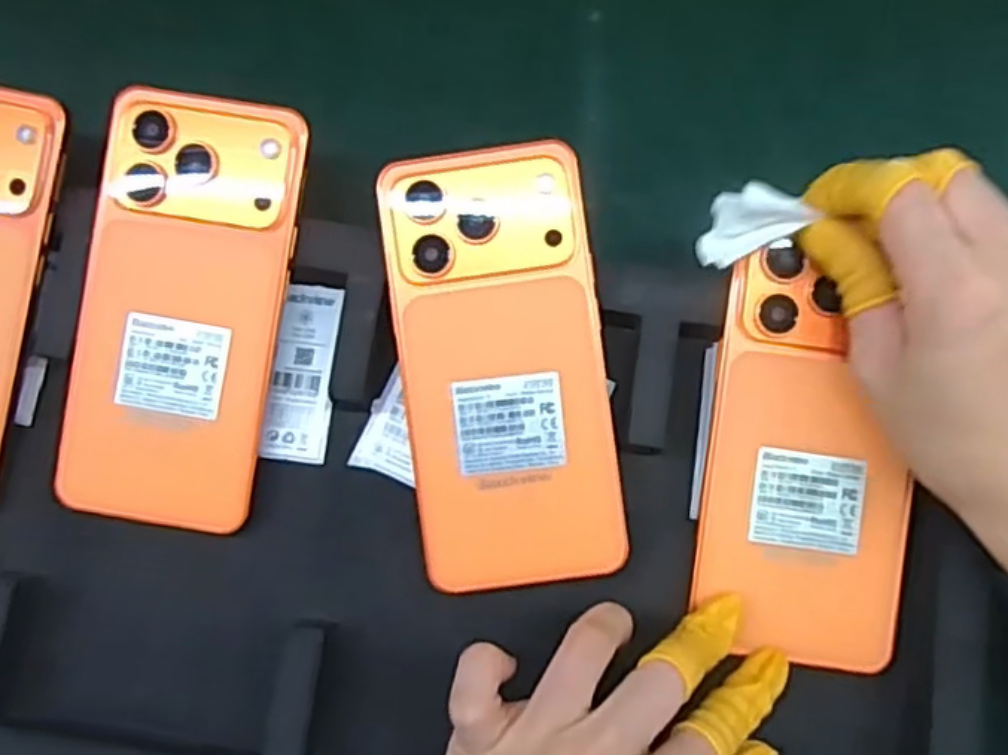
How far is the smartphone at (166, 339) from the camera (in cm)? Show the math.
Edges: (217, 98), (146, 523)
True size parallel to the image plane ≈ 16.6 cm
Apparent size = √((217 − 146)² + (523 − 98)²) = 431 px
Focal length ≈ 880 px
Distance = focal length × true size ÷ apparent size = 880 × 16.6 ÷ 431 = 33.9 cm
